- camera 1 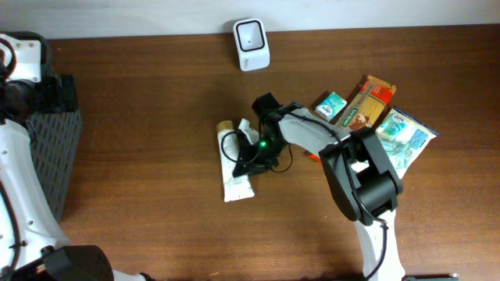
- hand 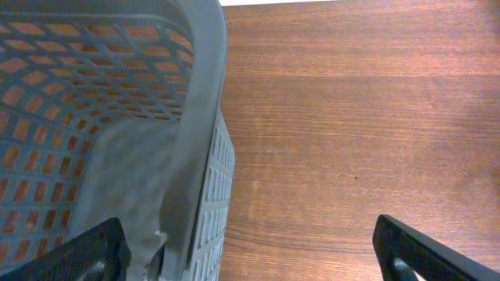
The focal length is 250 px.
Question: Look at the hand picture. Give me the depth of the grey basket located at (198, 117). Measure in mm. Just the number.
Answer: 121

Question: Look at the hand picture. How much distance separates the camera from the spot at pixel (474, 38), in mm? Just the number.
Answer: 397

